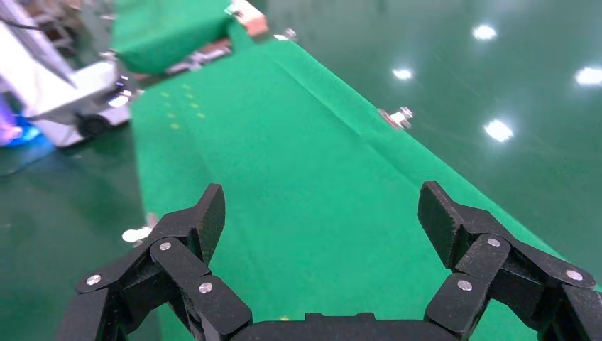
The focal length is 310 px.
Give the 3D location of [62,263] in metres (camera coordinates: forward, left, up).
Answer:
(1.278, 1.002, -0.375)

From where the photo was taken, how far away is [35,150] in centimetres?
185.3

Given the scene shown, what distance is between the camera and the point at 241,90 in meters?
0.875

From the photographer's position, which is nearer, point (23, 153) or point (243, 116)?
point (243, 116)

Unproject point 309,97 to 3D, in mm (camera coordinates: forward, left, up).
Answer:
(782, -17, 192)

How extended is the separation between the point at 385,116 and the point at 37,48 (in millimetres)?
1738

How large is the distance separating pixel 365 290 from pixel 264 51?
2.664 ft

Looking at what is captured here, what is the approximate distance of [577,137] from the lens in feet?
1.768

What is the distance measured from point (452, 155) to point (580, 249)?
0.234 m

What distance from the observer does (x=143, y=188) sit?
684 millimetres

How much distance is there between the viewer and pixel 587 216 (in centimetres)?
45.8

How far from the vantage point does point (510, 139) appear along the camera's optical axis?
569 millimetres

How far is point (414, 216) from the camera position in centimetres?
51.4

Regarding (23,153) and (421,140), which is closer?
(421,140)

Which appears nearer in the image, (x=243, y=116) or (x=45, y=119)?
(x=243, y=116)

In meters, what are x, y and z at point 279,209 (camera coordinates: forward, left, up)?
(0.582, 0.044, -0.066)

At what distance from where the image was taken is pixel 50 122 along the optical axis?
5.333 ft

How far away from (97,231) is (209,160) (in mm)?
1005

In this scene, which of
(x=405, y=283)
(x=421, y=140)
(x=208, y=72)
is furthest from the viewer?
(x=208, y=72)

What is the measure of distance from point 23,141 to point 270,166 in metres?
2.126

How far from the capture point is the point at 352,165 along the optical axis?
2.001 feet

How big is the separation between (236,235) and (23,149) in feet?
6.870

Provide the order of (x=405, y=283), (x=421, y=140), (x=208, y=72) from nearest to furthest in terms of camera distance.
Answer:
(x=405, y=283)
(x=421, y=140)
(x=208, y=72)
